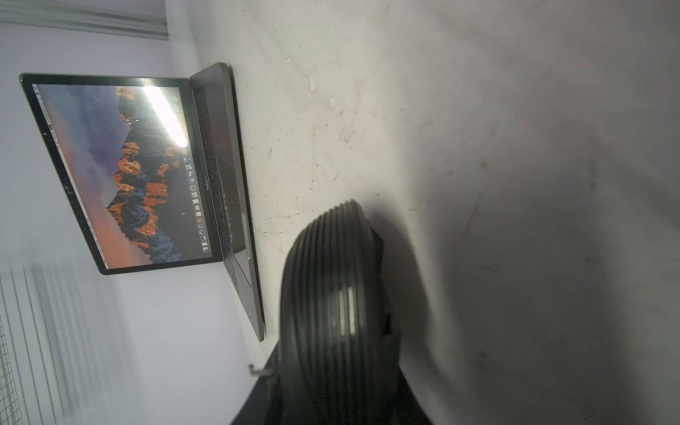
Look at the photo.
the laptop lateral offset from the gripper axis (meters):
left by 0.30
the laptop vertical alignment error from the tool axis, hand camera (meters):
up by 0.01
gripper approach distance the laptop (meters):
0.31
